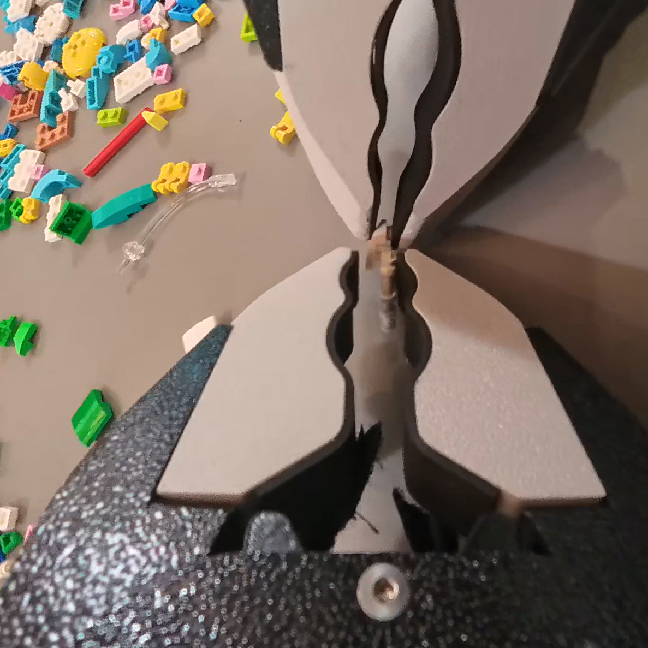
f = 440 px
Q1. Determine the distance from point <113, 284> to point <243, 327>. Answer in centimetres.
A1. approx. 13.9cm

Q2. What distance separates point <123, 266> from point <201, 22> in centimetres?
A2. approx. 12.3cm

Q3. So how far away from us is point <168, 19> in this picture in centimetres?
A3. approx. 23.0cm

Q4. Which one is more distant from the lens: point <113, 284> or point <243, 327>?
A4. point <113, 284>

Q5. At what distance from the camera does point <28, 446> appear in centimetres?
A5. approx. 21.9cm

Q6. Measure the straight-line distance from point <28, 446> to point <168, 19>. Answer in centimetres.
A6. approx. 21.9cm

Q7. What's the camera's distance to point <201, 22> in centimetres?
A7. approx. 20.9cm

Q8. camera to point <250, 34> distance pls
Answer in centimetres.
A8. approx. 19.1cm

